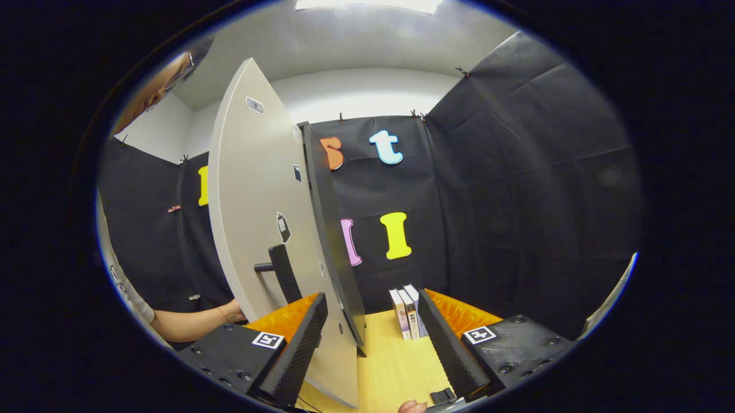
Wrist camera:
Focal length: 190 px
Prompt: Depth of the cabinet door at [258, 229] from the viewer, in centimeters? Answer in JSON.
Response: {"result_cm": 18.1}

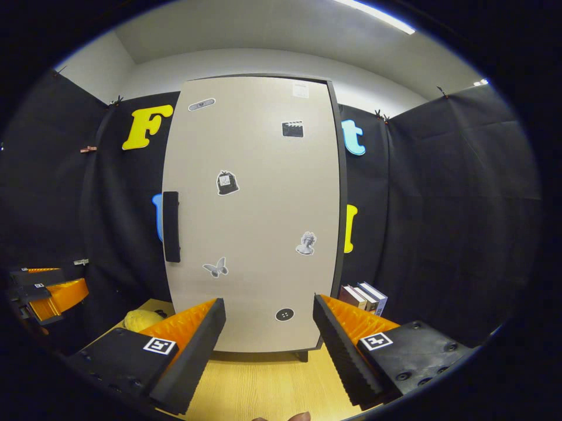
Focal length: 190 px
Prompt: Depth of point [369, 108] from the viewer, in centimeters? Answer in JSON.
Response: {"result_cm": 111.7}

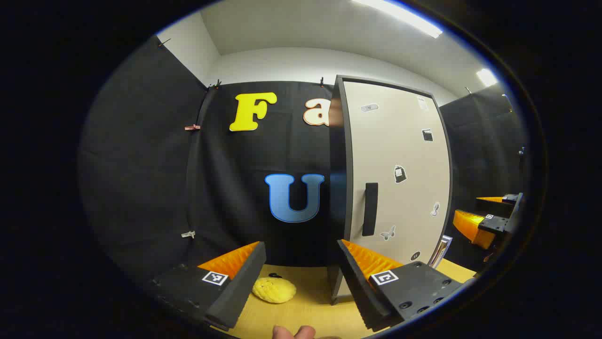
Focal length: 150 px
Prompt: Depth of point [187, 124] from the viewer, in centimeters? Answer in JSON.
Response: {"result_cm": 65.5}

